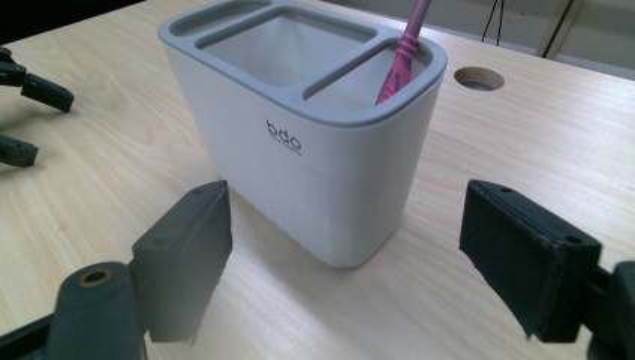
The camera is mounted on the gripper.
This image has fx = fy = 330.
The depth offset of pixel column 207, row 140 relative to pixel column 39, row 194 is -3.3 centimetres.
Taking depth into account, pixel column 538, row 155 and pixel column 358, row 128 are 21.6 centimetres apart.
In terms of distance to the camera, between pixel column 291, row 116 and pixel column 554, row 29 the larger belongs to pixel column 554, row 29.
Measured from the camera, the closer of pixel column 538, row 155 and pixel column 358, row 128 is pixel column 358, row 128.
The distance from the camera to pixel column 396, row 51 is 15.6 centimetres.
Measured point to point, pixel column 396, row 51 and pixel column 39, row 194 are 28.3 centimetres apart.
